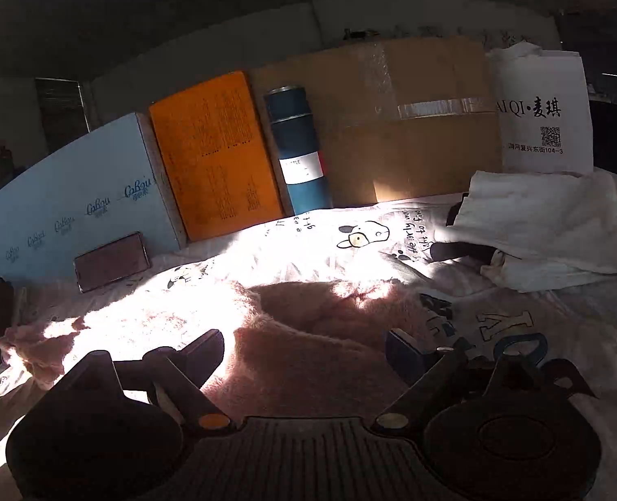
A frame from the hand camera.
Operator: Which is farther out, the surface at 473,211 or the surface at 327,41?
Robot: The surface at 327,41.
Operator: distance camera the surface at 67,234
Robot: 446 millimetres.
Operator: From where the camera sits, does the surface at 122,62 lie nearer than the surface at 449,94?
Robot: No.
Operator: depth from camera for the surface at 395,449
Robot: 48 millimetres.
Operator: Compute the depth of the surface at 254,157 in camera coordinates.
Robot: 501 millimetres.
